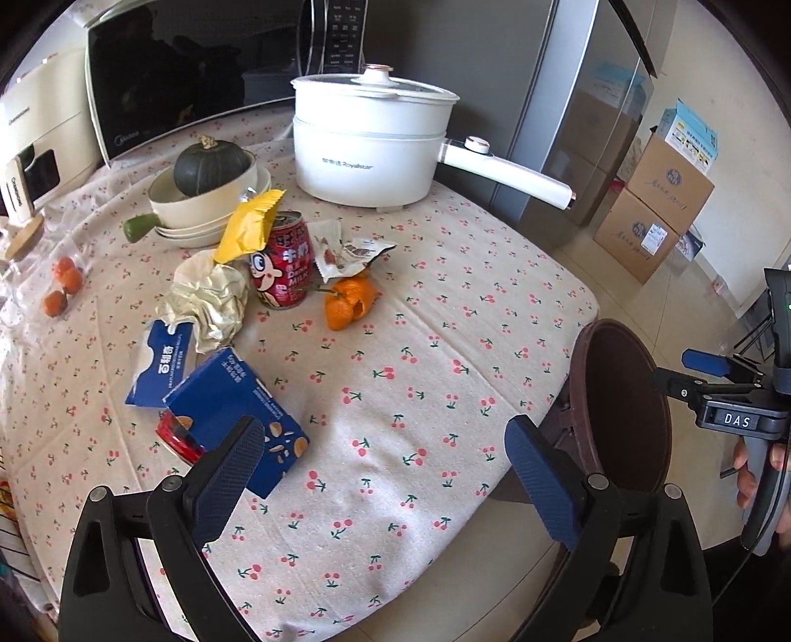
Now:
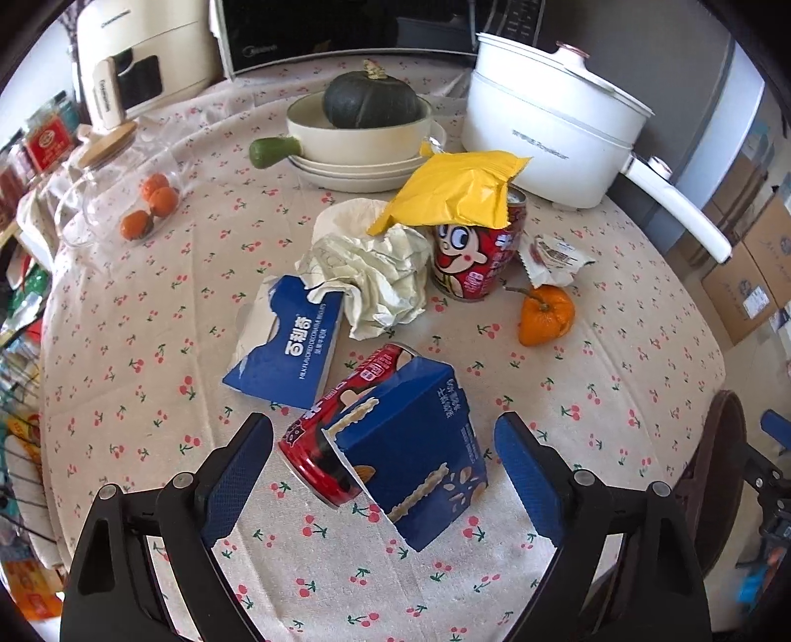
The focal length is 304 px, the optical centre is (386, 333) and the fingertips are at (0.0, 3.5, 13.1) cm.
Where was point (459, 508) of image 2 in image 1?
[285, 459]
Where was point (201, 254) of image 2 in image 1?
[104, 318]
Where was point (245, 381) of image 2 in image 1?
[137, 398]
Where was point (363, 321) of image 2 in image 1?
[203, 339]
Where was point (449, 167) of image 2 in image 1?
[241, 213]
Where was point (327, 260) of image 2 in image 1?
[177, 302]
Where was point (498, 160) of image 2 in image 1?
[267, 198]
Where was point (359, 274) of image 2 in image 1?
[196, 307]
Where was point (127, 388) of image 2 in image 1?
[67, 429]
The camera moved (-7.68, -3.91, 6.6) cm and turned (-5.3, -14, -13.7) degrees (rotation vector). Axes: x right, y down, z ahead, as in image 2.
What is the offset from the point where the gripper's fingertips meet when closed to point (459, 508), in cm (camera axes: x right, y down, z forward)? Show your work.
Match in image 1: (285, 459)
Lens distortion: too large to triangulate
Depth by eye ~ 13.9 cm
Right of the camera ~ 3.9 cm
Down from the camera ~ 9.3 cm
From the fingertips = (right, down, depth) - fingertips = (3.9, 9.3, 13.9) - (0.0, 3.5, 13.1) = (3.9, 5.8, 0.8) cm
Between the fingers? no
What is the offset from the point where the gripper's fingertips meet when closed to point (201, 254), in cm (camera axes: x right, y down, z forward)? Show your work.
Match in image 1: (104, 318)
Lens distortion: too large to triangulate
Depth by eye ~ 23.8 cm
Right of the camera ~ -17.2 cm
Down from the camera ~ -7.3 cm
From the fingertips = (right, down, depth) - fingertips = (-17.2, -7.3, 23.8) - (0.0, 3.5, 13.1) = (-17.2, -10.8, 10.7) cm
Between the fingers? no
